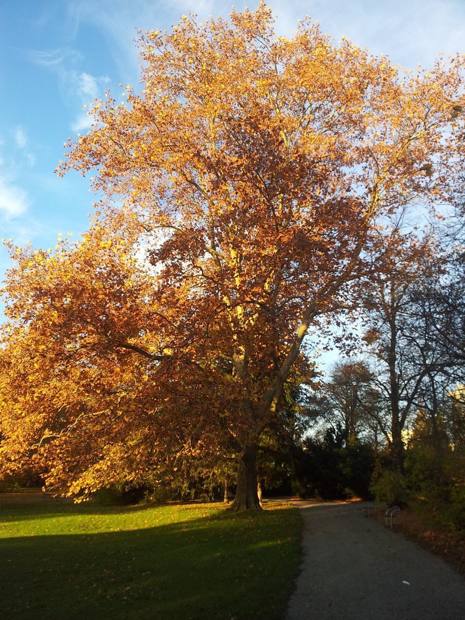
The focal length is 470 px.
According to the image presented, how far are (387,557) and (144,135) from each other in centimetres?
1496

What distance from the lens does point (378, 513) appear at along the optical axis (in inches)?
747

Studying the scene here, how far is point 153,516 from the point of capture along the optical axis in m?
19.1

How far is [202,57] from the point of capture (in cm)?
1734

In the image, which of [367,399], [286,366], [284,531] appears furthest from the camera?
[367,399]

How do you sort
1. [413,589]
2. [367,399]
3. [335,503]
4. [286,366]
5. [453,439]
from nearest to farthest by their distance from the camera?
[413,589] < [453,439] < [286,366] < [367,399] < [335,503]

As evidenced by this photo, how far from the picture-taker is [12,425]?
16.6 metres

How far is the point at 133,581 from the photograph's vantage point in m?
7.89

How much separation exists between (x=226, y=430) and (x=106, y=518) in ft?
32.3

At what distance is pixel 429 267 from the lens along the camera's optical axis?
1027 cm

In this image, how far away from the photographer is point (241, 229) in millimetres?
14695

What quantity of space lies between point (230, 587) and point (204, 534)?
18.6 feet

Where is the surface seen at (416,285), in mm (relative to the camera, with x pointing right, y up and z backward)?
(4302, 573, -10969)

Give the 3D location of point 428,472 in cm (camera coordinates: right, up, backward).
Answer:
(526, -437, -1258)

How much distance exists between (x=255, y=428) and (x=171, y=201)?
351 inches

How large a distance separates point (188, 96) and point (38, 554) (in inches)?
612

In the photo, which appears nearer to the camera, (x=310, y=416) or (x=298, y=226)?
(x=298, y=226)

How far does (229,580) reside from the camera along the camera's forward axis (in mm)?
7582

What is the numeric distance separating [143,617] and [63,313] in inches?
348

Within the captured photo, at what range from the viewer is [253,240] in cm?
1405

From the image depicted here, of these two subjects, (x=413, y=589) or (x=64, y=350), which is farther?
(x=64, y=350)

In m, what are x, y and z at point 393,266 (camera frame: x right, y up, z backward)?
(4.80, 1.30, -14.02)
